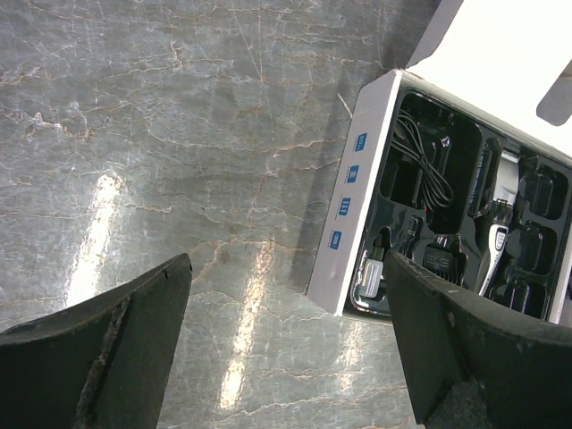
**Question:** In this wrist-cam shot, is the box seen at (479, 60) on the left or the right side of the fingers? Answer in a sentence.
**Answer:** With respect to the fingers, the box seen at (479, 60) is located on the right.

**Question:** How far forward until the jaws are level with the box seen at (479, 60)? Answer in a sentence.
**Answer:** The box seen at (479, 60) lies ahead of the gripper tips, along the gripper axis, by 19.3 centimeters.

